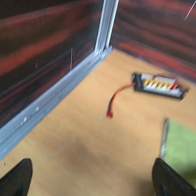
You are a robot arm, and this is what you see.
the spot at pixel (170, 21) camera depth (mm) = 382
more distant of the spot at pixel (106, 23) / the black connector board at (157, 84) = spot at pixel (106, 23)
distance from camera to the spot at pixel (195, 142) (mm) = 289
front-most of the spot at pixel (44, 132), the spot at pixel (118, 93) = spot at pixel (44, 132)
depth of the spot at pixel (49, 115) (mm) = 265
